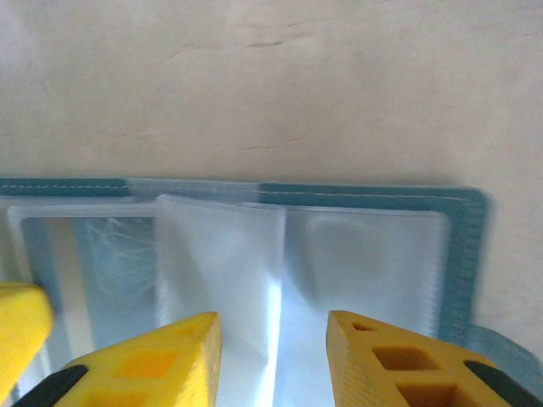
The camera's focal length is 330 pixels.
For this image, determine the depth of point column 155, row 244. [m] Number only.
=> 0.105
The sleeves @ column 221, row 255 and point column 399, row 303: distance, in m? Number only.
=> 0.055
What's the depth of the sleeves @ column 221, row 255 in this frame, in m? Number only.
=> 0.098
Is point column 395, row 110 farther from the camera than point column 112, row 370?
=> yes
Checking: how far is point column 535, row 149 from my camera right now, in m? Number only.
=> 0.084
